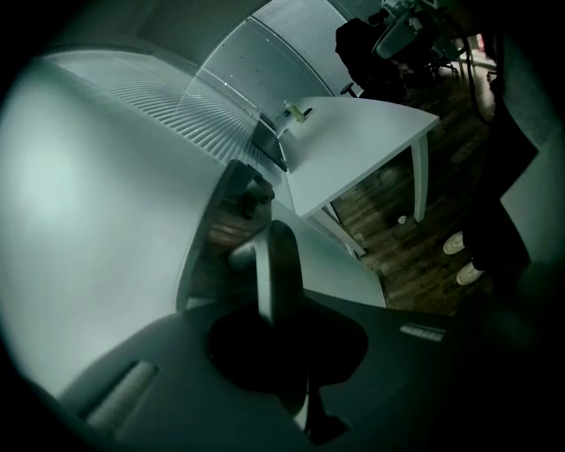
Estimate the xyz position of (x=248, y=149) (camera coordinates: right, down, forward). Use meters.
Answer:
(-0.157, -0.339, 0.557)

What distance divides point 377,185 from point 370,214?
0.287 meters

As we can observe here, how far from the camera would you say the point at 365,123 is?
0.405 meters

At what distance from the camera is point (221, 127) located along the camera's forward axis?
481mm

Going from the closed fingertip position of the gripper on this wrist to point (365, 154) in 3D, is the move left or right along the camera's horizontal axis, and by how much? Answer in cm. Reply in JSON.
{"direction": "right", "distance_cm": 25.8}

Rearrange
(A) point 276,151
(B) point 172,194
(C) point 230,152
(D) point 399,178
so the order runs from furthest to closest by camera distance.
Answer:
(D) point 399,178 → (A) point 276,151 → (C) point 230,152 → (B) point 172,194

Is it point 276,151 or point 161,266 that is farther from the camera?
point 276,151

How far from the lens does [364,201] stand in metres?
1.068

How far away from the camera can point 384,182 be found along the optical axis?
977mm

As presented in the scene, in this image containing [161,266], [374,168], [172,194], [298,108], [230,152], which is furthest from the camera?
[298,108]

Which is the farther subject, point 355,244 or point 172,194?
point 355,244

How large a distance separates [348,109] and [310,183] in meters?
0.492

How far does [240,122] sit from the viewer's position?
73.4cm

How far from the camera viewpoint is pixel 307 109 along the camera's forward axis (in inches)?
38.66

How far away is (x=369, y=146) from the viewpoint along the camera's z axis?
0.358m

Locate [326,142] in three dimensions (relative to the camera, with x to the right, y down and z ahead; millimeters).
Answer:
(201, -374, 544)

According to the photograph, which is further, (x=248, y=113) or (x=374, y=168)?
(x=248, y=113)

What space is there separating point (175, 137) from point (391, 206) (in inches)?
51.16

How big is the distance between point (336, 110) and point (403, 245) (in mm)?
955

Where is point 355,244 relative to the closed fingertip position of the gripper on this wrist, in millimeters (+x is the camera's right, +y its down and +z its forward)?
(445, 83, 654)

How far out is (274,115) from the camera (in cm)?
188.4

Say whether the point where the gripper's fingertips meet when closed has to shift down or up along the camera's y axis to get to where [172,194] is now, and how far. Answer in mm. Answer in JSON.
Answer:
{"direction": "up", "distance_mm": 107}

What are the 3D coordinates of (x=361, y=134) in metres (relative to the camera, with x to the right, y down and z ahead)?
(0.294, -0.331, 0.399)

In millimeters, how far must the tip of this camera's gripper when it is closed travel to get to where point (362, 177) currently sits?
399

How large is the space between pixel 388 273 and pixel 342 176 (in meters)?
0.775

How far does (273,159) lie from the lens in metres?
0.573

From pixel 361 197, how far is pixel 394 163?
18.09 inches
